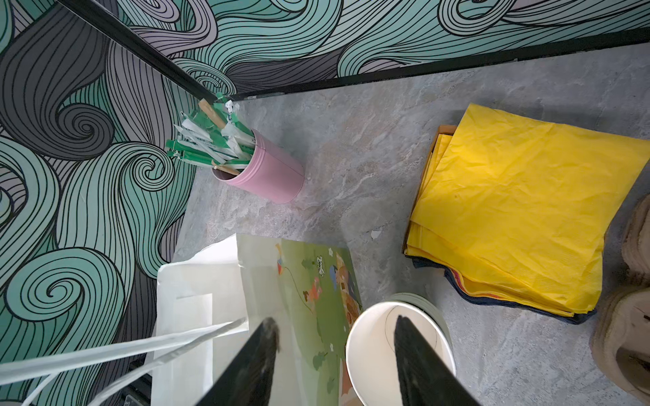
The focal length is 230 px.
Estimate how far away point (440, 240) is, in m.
0.338
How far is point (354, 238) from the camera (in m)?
0.437
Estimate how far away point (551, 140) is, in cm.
30.4
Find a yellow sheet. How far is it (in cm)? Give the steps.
Pixel: (510, 196)
Edges: (504, 306), (543, 122)
Apparent span = sqrt((543 - 504)^2 + (306 - 122)^2) = 188 px
Actual span ≈ 23.8 cm
Depth = focal length * actual span / apparent span = 230 * 23.8 / 188 = 29.1 cm
